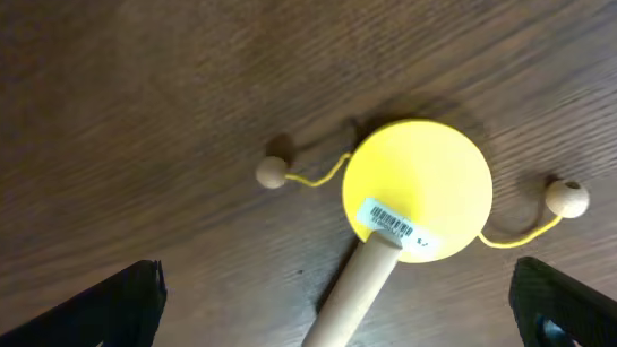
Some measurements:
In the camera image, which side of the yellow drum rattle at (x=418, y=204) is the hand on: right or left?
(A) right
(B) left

B

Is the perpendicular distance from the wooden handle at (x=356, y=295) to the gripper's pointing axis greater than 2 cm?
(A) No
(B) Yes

B

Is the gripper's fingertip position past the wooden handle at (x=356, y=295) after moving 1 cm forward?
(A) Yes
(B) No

B

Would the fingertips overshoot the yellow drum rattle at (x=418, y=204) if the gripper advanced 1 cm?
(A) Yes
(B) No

B

